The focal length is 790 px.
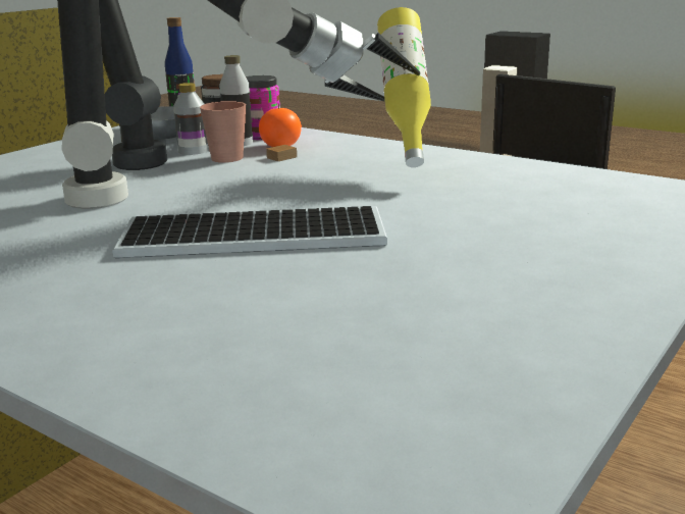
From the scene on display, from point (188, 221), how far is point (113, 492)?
1.17 metres

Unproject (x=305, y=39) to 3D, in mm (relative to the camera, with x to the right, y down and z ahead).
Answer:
(-56, -327, 1180)

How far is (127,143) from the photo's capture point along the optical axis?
1.42m

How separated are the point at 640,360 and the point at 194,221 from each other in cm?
62.2

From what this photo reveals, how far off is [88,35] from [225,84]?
0.40 metres

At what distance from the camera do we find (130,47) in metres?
1.38

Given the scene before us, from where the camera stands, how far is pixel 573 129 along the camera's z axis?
254.1cm

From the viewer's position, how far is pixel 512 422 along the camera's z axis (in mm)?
657

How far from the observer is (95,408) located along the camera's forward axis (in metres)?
0.69

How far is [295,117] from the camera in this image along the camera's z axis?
151.7 cm

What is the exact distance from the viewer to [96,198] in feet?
3.97

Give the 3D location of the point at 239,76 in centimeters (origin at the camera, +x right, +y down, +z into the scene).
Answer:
(-20.1, -34.9, 152.4)

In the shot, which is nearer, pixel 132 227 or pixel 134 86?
pixel 132 227

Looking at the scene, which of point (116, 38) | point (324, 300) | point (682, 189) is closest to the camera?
point (324, 300)

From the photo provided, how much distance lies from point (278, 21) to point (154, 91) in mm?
386

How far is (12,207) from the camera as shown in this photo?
123.6cm

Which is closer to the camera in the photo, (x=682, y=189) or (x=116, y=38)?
(x=682, y=189)
